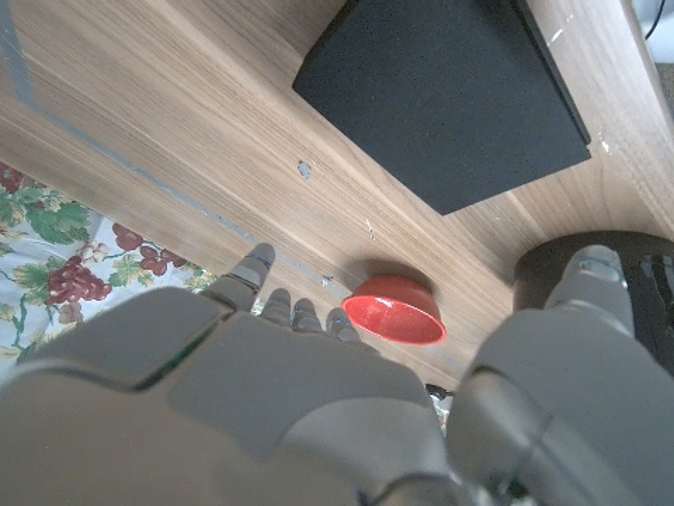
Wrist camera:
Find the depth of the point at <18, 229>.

23.7 inches

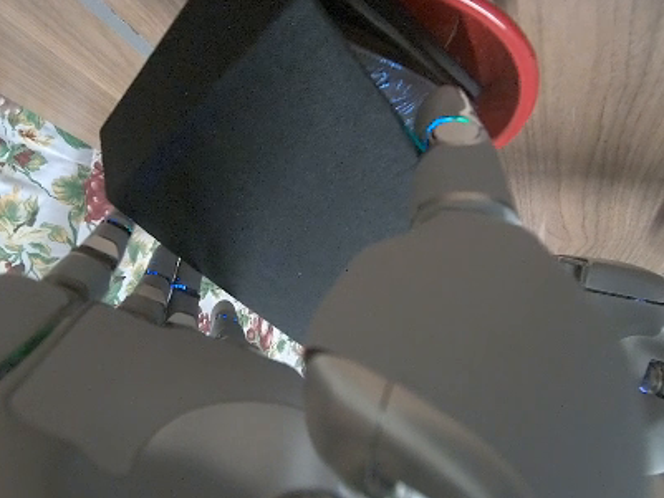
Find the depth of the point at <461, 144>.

3.7 inches

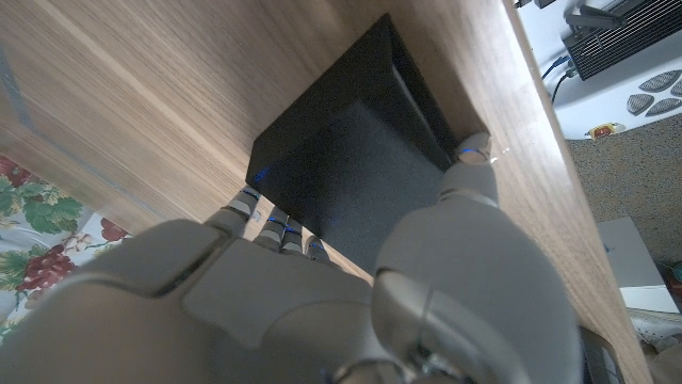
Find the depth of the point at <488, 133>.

4.3 inches

